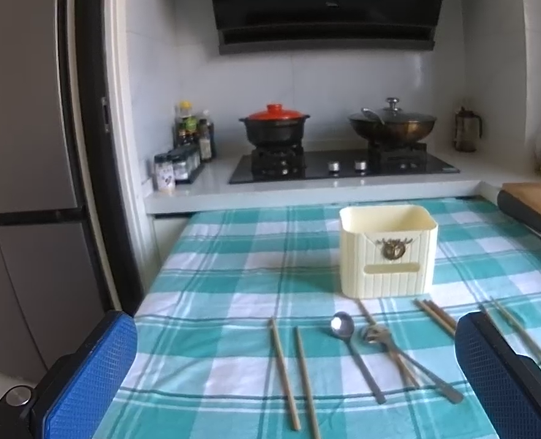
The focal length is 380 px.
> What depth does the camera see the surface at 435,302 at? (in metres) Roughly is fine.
About 0.59 m.
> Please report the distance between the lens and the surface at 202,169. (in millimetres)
About 1392 mm.
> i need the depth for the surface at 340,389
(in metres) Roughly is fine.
About 0.44 m.
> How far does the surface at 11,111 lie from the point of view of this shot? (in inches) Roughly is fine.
About 37 in.
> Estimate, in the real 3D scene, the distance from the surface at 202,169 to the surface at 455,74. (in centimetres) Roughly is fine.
About 117 cm.
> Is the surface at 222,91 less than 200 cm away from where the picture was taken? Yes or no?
Yes.
